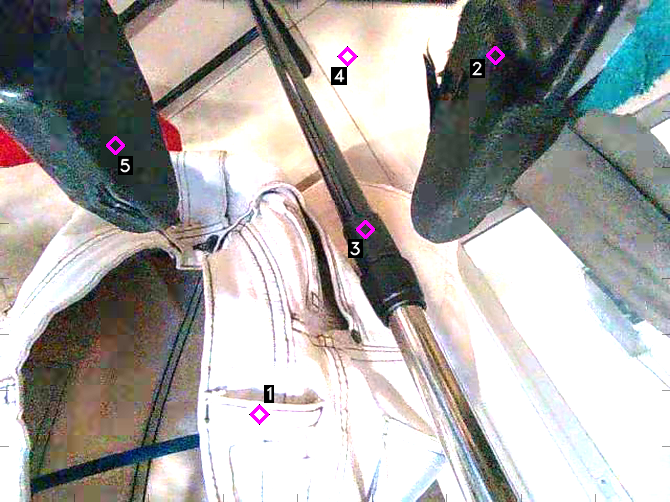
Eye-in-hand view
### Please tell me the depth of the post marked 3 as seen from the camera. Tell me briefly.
232 millimetres from the camera.

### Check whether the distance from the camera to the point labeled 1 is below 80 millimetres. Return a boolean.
false

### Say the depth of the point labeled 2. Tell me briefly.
I'd say 63 millimetres.

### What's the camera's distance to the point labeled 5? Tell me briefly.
Looks like 75 millimetres.

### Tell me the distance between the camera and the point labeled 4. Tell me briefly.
It's 859 millimetres away.

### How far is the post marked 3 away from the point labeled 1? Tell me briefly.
Around 111 millimetres.

